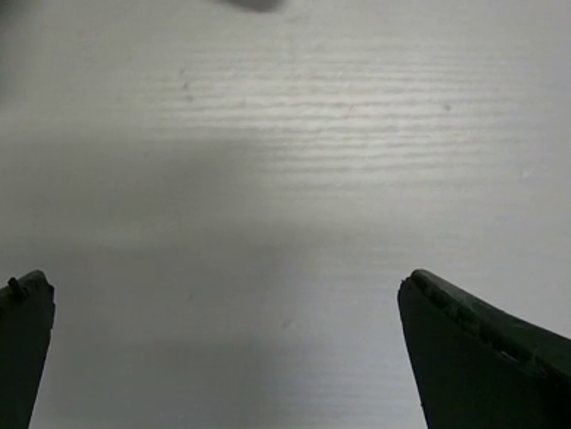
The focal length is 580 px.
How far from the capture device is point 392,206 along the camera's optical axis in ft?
0.739

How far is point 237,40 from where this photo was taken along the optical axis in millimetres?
211

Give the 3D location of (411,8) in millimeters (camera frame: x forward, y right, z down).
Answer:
(217, 47, -78)

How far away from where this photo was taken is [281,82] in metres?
0.215

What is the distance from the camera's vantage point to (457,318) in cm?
11.5

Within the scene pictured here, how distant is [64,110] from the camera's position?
0.207 meters

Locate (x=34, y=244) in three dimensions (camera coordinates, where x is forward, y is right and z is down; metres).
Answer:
(0.211, -0.096, 0.012)

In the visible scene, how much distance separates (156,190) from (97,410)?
0.090 meters

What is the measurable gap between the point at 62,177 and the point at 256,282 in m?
0.084

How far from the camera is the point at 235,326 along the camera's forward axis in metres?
0.224

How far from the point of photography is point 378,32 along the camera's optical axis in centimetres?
21.7

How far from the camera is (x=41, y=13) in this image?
0.663 feet

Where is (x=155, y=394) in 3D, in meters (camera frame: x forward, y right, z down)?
(0.223, -0.051, 0.071)

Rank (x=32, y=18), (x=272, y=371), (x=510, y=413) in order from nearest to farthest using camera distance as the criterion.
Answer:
(x=510, y=413) → (x=32, y=18) → (x=272, y=371)

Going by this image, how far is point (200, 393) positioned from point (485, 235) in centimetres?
12.7

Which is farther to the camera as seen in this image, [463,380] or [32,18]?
[32,18]

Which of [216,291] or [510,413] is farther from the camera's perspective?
[216,291]

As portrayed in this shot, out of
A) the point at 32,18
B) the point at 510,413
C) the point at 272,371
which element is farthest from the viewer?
the point at 272,371

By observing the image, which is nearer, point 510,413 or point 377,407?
point 510,413

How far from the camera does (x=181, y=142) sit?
213mm

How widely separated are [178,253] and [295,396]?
7.3 centimetres

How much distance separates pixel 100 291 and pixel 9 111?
0.076 metres

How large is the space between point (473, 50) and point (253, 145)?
0.091m
